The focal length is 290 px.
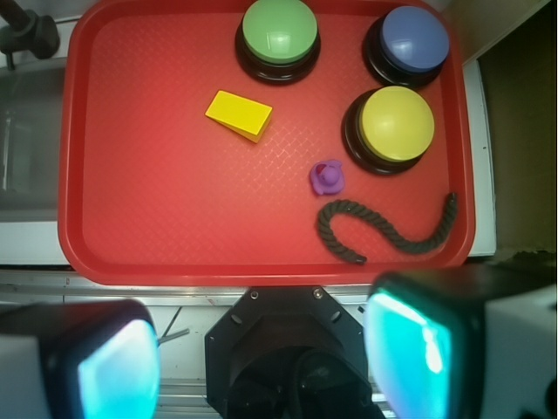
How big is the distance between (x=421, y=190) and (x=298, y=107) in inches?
5.89

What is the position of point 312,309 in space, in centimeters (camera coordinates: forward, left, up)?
(26.3, -4.4, -8.8)

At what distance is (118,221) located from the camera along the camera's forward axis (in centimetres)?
28.1

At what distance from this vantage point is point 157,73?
0.290 meters

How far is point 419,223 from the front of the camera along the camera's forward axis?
28.4cm

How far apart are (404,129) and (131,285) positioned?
0.945 feet

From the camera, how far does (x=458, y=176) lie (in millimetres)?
276

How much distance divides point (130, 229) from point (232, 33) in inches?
8.92

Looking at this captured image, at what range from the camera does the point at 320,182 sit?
0.276 metres

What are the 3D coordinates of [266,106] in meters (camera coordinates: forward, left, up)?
(0.269, -0.001, 0.100)

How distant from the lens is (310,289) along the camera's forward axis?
0.269m

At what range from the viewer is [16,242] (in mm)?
290

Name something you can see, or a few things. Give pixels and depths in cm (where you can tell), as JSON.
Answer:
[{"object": "dark rope", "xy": [388, 230]}, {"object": "blue-purple button", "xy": [414, 43], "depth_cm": 25.4}, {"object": "yellow button", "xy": [396, 125], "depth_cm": 24.8}, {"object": "red tray", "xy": [139, 193], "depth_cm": 28.4}, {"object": "green button", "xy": [279, 33], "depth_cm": 25.9}, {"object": "purple duck", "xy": [328, 176], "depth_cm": 26.9}]

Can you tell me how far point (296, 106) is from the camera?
289 millimetres

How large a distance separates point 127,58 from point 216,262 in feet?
0.760
